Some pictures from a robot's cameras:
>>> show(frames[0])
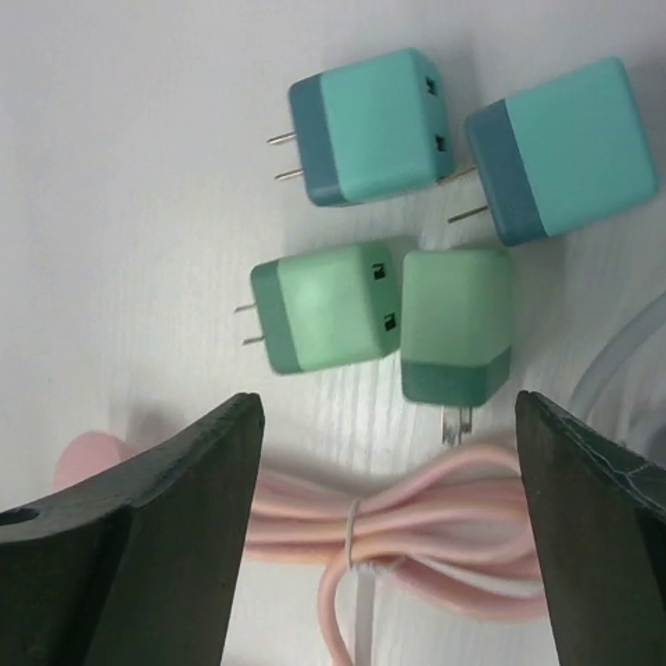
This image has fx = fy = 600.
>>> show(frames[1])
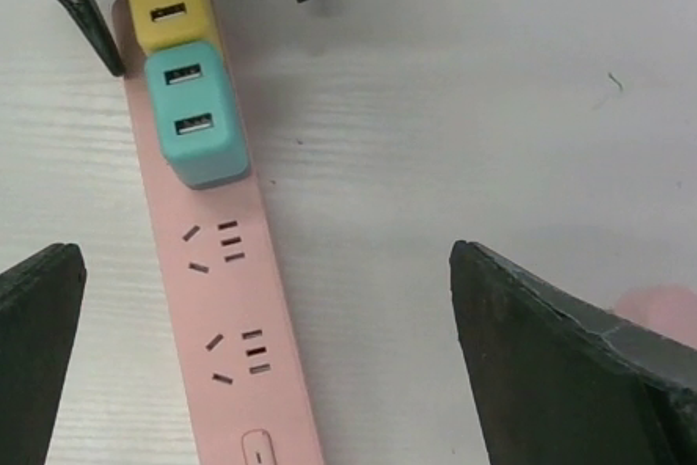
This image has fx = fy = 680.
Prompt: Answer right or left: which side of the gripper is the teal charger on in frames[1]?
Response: left

